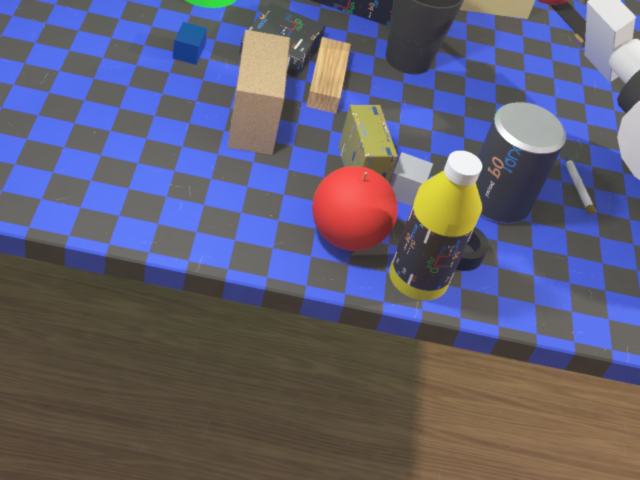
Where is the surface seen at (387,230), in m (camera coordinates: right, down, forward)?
(0.064, -0.009, 0.955)

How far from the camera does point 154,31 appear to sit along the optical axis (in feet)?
3.808

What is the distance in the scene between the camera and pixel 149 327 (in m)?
1.740

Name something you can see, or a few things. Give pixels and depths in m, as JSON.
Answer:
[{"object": "cube", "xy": [409, 177], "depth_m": 1.024}]

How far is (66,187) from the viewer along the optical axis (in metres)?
0.974

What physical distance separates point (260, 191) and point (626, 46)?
0.433 meters

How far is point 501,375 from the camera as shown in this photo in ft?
5.952

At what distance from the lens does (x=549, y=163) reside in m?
0.996

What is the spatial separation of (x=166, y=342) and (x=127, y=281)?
0.488 feet

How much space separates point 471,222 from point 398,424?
0.876m

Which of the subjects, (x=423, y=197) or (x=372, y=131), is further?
(x=372, y=131)

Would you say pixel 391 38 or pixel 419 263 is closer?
pixel 419 263

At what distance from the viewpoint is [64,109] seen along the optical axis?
1.046 meters

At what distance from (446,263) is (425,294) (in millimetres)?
46

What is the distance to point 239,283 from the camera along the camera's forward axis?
93.6 centimetres

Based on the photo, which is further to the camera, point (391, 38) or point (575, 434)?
point (575, 434)

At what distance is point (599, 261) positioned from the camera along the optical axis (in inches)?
41.12

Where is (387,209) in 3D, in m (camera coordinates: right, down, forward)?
(0.064, -0.029, 0.946)
